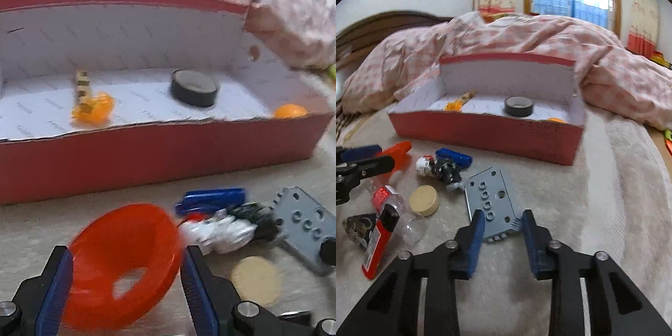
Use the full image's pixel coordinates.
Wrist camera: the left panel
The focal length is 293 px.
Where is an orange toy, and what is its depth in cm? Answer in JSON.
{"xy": [92, 108], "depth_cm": 22.1}
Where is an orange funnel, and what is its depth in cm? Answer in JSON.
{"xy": [125, 266], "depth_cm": 14.3}
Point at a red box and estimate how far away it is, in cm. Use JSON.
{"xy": [148, 162], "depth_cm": 17.8}
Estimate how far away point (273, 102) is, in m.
0.279
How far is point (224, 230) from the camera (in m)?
0.147
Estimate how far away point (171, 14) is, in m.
0.268
